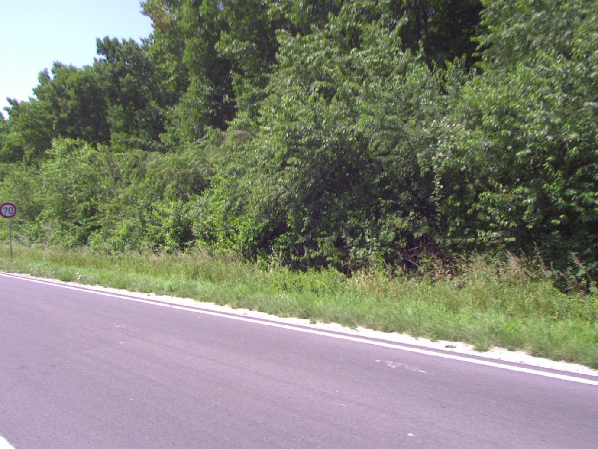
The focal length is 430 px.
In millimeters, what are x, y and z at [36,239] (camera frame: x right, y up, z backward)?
(-17145, -960, -27374)

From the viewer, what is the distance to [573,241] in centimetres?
904

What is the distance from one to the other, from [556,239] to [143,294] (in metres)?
9.28

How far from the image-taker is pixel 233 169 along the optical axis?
17.5 meters

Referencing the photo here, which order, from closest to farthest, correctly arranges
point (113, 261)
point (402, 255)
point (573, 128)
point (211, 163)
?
point (573, 128), point (402, 255), point (113, 261), point (211, 163)

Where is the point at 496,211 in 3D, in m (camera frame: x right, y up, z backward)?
(4.28, 0.27, -9.60)

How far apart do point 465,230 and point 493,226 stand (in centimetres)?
65

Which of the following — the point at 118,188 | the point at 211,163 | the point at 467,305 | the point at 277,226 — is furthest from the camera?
the point at 118,188

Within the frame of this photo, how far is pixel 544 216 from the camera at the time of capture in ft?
29.4

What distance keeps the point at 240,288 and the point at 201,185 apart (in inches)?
385

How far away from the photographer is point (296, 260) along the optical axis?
1317 centimetres

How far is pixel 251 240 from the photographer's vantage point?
44.9ft

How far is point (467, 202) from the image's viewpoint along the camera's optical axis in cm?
1103

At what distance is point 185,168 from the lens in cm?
1867

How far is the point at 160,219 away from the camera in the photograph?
17703 mm

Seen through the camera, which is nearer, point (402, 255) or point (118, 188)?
point (402, 255)

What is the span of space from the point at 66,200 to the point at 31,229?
5.49 metres

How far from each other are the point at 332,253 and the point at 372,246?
1.15 m

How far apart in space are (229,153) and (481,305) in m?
14.3

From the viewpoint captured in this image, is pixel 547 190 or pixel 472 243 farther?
pixel 472 243

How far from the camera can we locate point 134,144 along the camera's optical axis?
38499mm

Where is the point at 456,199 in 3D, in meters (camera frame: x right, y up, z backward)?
(3.85, 0.60, -10.81)
